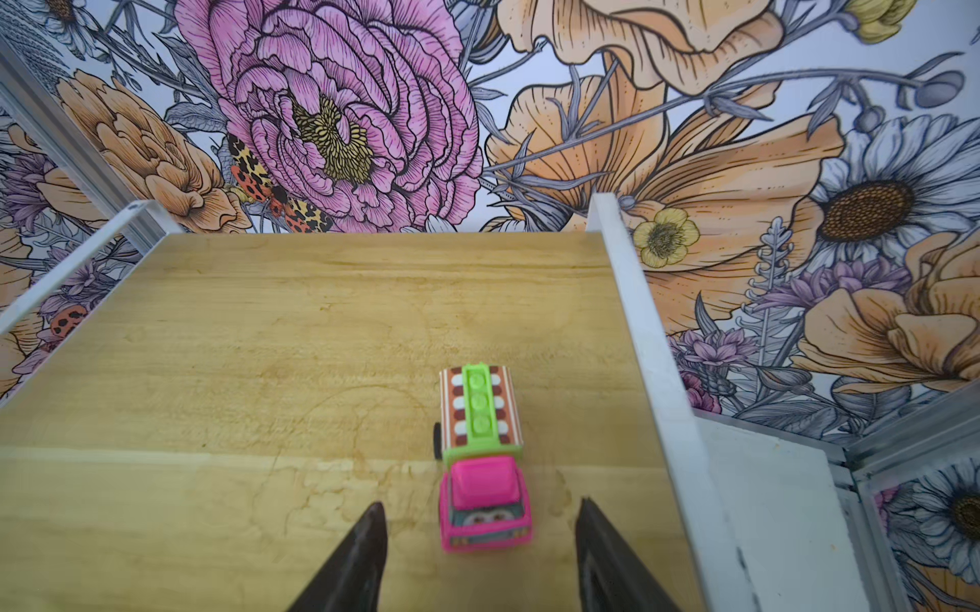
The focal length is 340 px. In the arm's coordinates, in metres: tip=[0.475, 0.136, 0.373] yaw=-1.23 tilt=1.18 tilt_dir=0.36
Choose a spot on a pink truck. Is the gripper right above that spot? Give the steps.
Pink truck: at (483, 455)
Going straight down, the gripper lands at: (477, 526)
Gap right in the image ≈ 0.003 m
Gap up in the image ≈ 0.016 m
Image right, in the arm's axes = (cos(yaw), sin(yaw)) = (cos(-1.23), sin(-1.23)) = (0.334, -0.942)
Image up, in the arm's axes = (-sin(yaw), cos(yaw)) = (0.942, 0.334)
Move = gap right × image right + gap up × image up = 0.003 × (0.334, -0.942) + 0.016 × (0.942, 0.334) = (0.016, 0.003) m
Goal = tip + move = (0.475, 0.136) + (0.016, 0.003) = (0.491, 0.139) m
Length of the move = √(0.016² + 0.003²) = 0.016 m
Lined up (within 0.02 m)? 0.016 < 0.02, so yes
